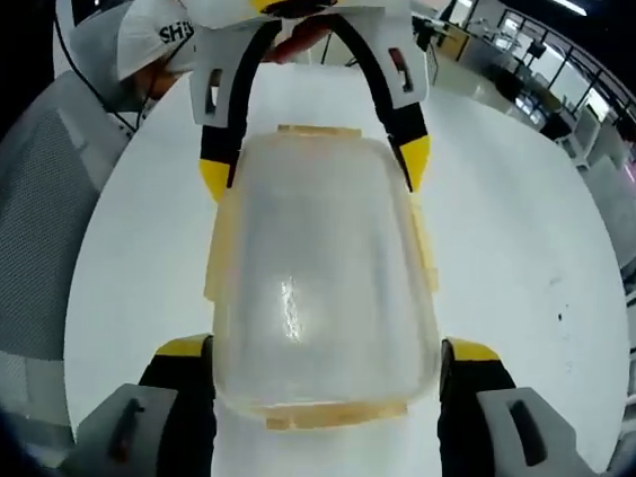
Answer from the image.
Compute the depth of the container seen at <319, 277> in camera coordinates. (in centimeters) 12.1cm
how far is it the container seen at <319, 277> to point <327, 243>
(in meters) 0.020m
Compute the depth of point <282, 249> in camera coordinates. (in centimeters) 12.7cm
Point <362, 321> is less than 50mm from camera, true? nope
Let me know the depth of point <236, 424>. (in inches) 4.9in
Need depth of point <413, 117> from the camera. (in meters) 0.113m
